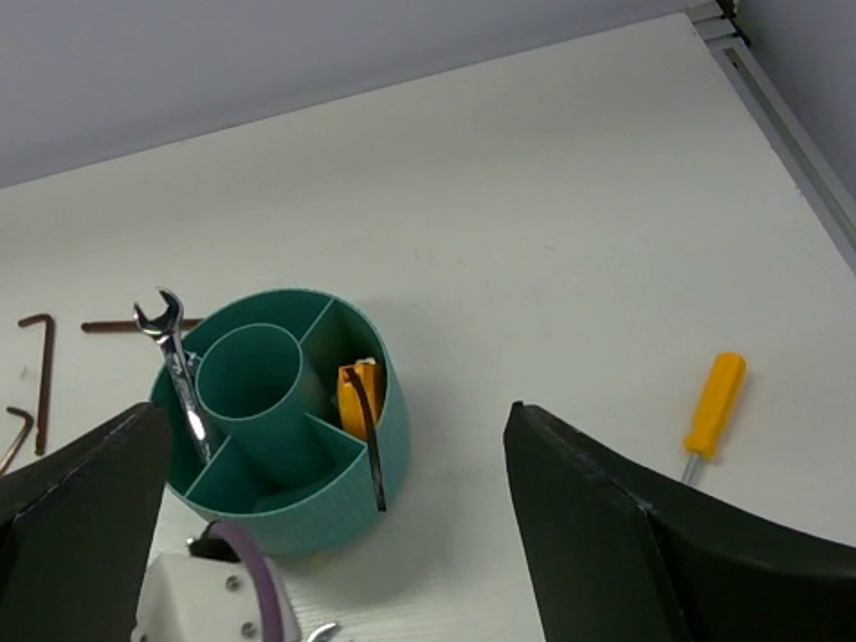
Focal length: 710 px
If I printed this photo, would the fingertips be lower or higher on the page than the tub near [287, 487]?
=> Higher
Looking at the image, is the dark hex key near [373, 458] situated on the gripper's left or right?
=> Right
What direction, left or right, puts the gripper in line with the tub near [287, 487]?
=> Left
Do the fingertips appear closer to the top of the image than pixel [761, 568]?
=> Yes
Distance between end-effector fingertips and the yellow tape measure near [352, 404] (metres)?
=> Approximately 0.243 metres
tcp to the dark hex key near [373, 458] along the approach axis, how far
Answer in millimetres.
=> Approximately 103 millimetres
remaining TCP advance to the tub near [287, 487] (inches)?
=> Approximately 4.9 inches
